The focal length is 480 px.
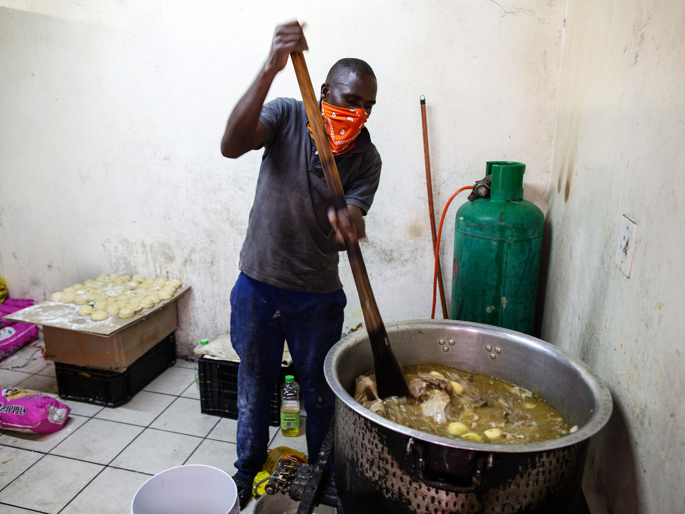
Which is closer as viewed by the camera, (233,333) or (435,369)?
(435,369)

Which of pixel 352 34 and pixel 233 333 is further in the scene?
pixel 352 34

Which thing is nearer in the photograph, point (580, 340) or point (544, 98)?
point (580, 340)

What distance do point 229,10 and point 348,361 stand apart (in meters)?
2.26

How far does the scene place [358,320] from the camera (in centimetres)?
303

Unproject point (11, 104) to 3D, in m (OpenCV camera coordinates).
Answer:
(-2.31, -1.06, 3.30)

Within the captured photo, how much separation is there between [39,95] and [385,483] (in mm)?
3437

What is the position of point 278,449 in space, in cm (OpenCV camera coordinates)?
(-32, 97, 240)

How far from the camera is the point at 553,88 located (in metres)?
2.46

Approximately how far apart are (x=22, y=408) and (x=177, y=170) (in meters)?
1.63

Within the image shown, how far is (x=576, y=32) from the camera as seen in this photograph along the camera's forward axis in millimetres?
2105

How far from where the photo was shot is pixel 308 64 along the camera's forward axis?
2.69 m

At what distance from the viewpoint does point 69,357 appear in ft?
9.31

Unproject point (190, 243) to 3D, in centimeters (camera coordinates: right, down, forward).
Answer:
(-103, -9, 322)

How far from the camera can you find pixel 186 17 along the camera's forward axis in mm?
2830

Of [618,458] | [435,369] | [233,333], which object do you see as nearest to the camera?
[618,458]

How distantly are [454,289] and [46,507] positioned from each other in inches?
83.8

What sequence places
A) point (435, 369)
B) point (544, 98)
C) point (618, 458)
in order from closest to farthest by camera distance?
point (618, 458) < point (435, 369) < point (544, 98)

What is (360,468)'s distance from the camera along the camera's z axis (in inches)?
46.1

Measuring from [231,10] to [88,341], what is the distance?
2100 mm

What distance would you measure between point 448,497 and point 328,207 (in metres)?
1.12

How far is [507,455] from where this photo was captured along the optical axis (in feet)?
3.26

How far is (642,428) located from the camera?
3.63ft
